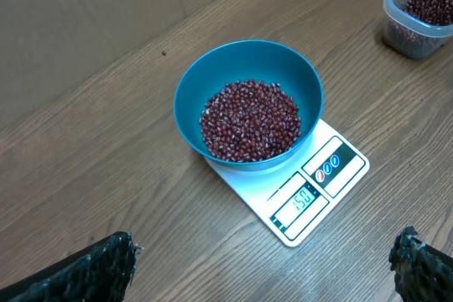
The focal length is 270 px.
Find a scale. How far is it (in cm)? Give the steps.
Location: (293, 192)
Opposite edges: (248, 205), (328, 125)
Size in the image = √((328 - 248)² + (205 - 125)²) = 113 px
Real size ≈ 14.9 cm
Distance = focal length × real size / size in the image = 270 × 14.9 / 113 = 35.6 cm
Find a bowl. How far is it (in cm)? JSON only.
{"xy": [259, 59], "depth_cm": 35.5}
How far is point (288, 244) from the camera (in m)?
0.32
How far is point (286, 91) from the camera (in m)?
0.37
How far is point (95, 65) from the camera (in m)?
0.46
